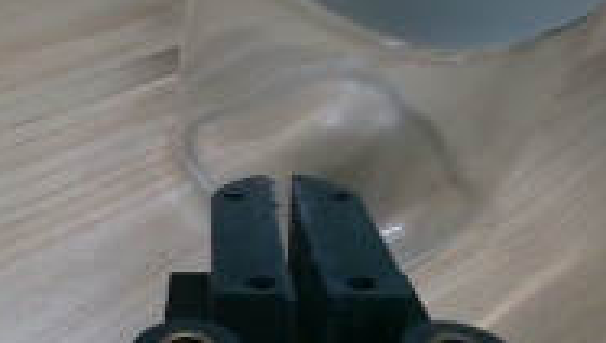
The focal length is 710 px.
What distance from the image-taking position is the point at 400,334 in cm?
8.2

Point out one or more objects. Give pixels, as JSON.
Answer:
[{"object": "jar", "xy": [384, 53]}]

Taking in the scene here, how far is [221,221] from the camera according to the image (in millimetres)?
104

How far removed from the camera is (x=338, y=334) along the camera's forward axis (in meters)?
0.081

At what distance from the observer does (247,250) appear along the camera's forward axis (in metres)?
0.092

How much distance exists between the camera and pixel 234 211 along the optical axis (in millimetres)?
110

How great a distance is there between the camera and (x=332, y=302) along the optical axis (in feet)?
0.263
